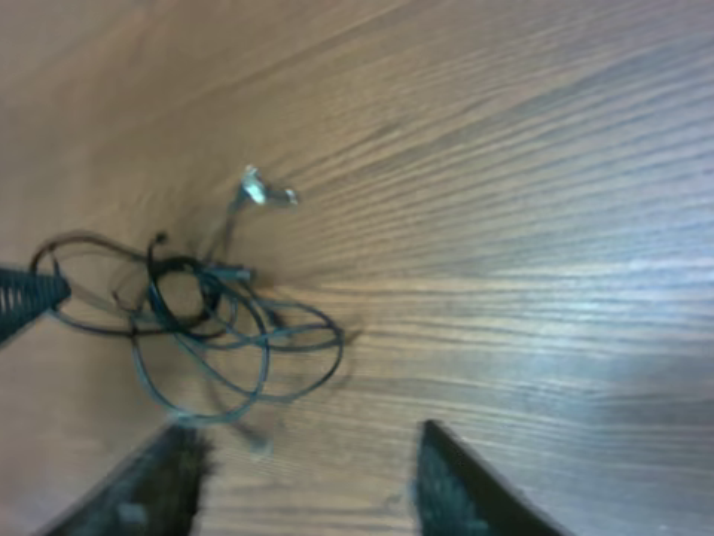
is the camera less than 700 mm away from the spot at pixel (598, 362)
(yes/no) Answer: yes
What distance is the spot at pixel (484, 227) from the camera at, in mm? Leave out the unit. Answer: 330
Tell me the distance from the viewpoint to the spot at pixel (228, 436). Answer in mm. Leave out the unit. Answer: 434
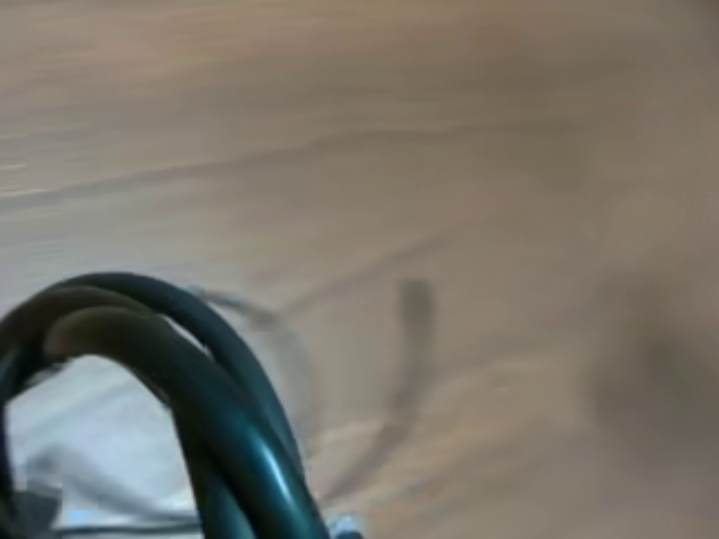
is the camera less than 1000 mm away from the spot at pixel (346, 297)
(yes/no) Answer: yes
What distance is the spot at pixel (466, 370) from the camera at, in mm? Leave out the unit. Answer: 561
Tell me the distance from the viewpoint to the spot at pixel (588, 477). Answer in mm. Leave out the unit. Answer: 573
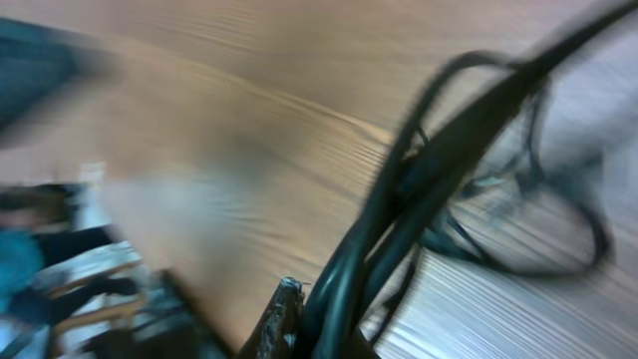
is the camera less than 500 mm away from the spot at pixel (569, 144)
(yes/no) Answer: yes
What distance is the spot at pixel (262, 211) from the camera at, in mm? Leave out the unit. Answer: 438
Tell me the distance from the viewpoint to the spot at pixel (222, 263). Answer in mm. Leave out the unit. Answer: 494
